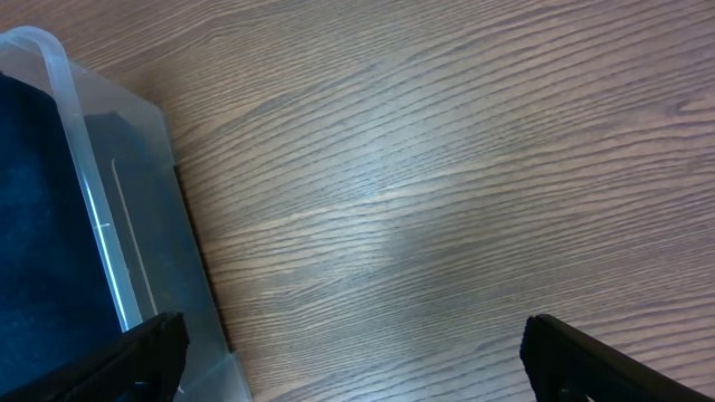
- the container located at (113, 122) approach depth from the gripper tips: 22.0 cm
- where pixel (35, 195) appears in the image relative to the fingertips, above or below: above
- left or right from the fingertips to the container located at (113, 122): left
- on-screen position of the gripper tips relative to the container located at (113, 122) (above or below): below
